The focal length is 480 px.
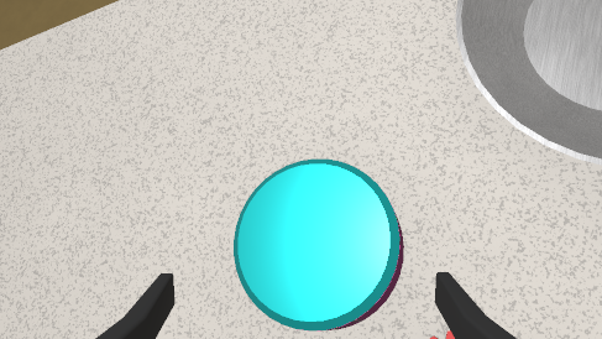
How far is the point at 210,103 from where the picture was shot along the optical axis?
31.6cm

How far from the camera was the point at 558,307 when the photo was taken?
22.7 cm

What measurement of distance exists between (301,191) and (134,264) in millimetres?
125

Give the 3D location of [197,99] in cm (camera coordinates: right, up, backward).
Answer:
(-7.0, 4.7, -32.0)

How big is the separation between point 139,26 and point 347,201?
22.4cm

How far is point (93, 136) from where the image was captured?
33.5 cm

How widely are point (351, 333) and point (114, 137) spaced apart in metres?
0.205

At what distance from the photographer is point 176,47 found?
33.9 cm

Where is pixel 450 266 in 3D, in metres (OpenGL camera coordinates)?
(0.077, -0.050, -0.245)

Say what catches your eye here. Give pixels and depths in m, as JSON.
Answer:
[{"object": "can", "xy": [318, 245], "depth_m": 0.232}, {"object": "plate", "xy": [590, 42], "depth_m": 0.255}]

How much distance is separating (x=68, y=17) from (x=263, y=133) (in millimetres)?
1708

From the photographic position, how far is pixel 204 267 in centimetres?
28.2

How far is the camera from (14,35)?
1756mm

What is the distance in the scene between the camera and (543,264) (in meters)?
0.234

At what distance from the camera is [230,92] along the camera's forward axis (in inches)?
12.38
